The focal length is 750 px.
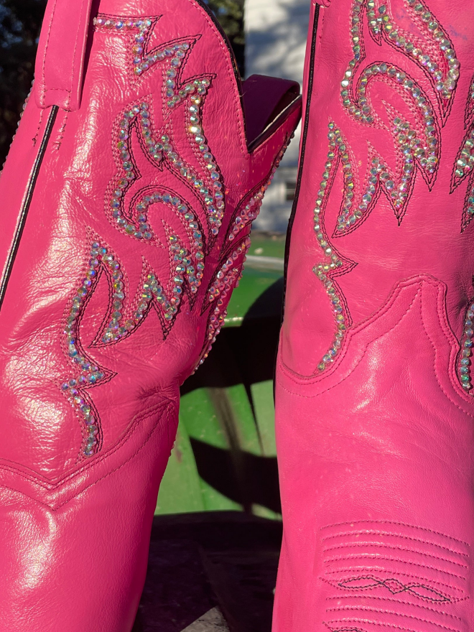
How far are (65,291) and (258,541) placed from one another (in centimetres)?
79

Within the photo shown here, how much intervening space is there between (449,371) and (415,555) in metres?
0.21

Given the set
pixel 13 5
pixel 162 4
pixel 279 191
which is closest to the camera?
pixel 162 4

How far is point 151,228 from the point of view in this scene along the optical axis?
85cm

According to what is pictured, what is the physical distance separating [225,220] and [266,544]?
0.74m

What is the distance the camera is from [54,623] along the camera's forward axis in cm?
83

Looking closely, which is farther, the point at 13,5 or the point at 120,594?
the point at 13,5

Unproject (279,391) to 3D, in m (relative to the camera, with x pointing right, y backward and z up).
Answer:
(0.06, -1.03, -0.10)

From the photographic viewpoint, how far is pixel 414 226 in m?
0.88

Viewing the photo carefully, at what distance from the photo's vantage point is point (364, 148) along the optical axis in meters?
0.89

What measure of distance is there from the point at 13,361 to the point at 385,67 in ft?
1.76

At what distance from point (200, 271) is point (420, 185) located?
0.89 ft

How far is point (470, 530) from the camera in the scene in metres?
0.88

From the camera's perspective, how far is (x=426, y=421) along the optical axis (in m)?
0.90

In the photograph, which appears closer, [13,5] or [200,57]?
[200,57]

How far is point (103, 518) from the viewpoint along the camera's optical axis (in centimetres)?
86

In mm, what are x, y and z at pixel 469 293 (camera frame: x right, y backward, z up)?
(271, -913, 28)

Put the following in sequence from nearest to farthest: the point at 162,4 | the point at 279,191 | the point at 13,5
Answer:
the point at 162,4
the point at 279,191
the point at 13,5

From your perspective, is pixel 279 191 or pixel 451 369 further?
pixel 279 191

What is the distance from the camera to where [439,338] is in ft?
2.98

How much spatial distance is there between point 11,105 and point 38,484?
619 inches

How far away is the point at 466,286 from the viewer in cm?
91

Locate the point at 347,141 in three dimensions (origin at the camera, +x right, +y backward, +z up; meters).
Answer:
(0.13, -0.90, 0.21)
